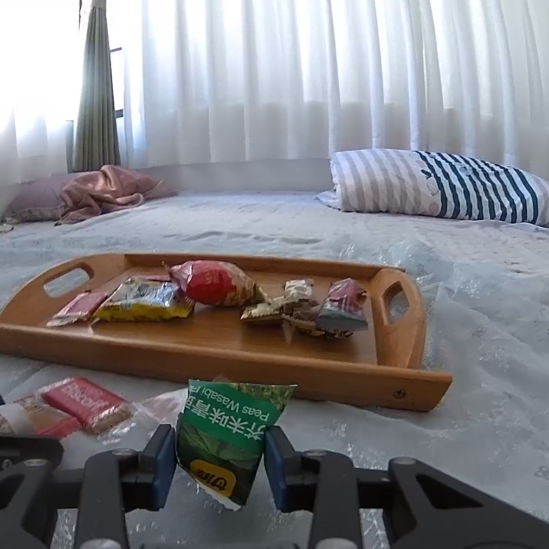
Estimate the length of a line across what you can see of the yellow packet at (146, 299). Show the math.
Actual size ≈ 7.6 cm
Endpoints: (107, 299), (191, 299)
Size in pixels = 191 - 107 = 84 px
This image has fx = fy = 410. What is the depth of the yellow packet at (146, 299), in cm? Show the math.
Depth = focal length × actual size / size in pixels = 410 × 7.6 / 84 = 37.1 cm
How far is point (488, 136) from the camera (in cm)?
125.1
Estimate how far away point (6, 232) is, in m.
1.072
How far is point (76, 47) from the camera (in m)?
1.394
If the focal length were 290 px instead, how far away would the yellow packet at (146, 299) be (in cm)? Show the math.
Depth = focal length × actual size / size in pixels = 290 × 7.6 / 84 = 26.2 cm
